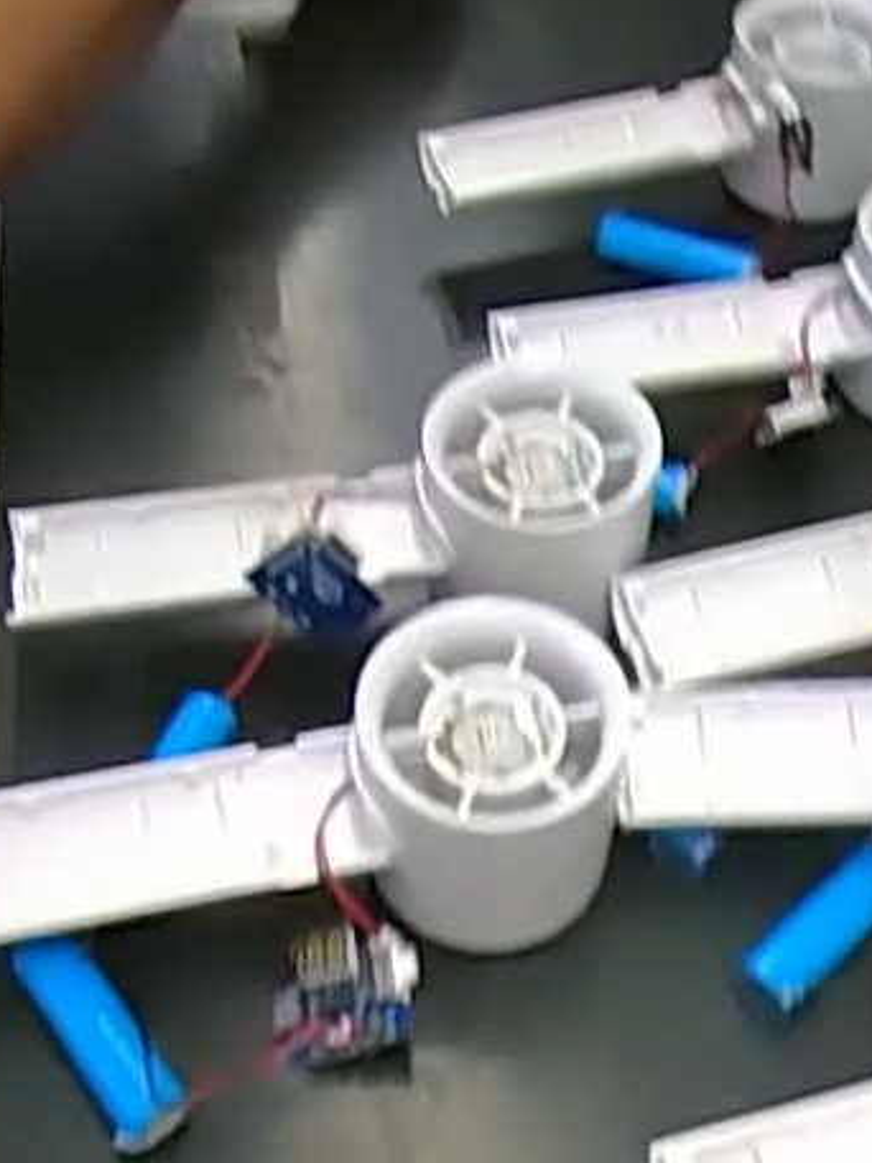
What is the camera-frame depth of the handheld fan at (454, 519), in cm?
40.4
